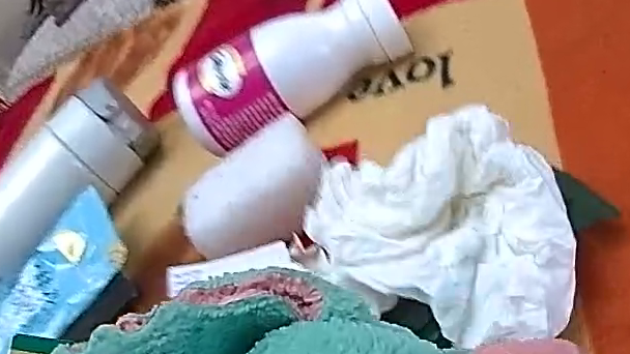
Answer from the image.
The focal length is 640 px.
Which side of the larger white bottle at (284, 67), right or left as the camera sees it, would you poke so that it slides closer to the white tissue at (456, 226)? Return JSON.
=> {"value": "left"}
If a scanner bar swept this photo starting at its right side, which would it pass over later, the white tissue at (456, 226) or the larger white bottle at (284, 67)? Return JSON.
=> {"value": "the larger white bottle"}
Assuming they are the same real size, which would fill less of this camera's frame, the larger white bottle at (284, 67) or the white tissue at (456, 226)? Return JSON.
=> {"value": "the larger white bottle"}
